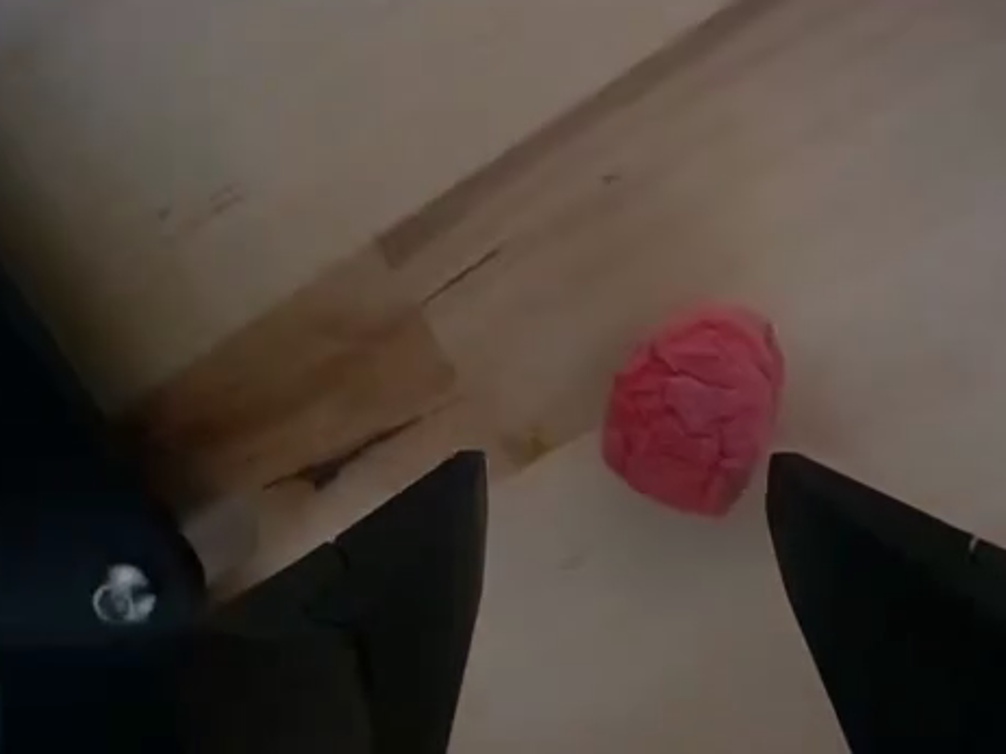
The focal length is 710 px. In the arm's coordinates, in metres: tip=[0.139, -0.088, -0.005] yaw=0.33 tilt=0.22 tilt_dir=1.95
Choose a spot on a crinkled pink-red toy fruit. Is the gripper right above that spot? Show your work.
Crinkled pink-red toy fruit: pixel (692, 409)
Where the gripper would land: (627, 490)
Error right in the picture ≈ 0.009 m
Error up in the picture ≈ 0.013 m
Picture right, in the arm's axes = (cos(yaw), sin(yaw)) = (cos(0.33), sin(0.33)) = (0.946, 0.324)
Picture up, in the arm's axes = (-sin(yaw), cos(yaw)) = (-0.324, 0.946)
Move = error right · picture right + error up · picture up = 0.009 · (0.946, 0.324) + 0.013 · (-0.324, 0.946) = (0.004, 0.015) m
Goal = tip + move = (0.139, -0.088) + (0.004, 0.015) = (0.143, -0.073) m
Length of the move = √(0.004² + 0.015²) = 0.016 m
Lined up (within 0.02 m)? 0.016 < 0.02, so yes
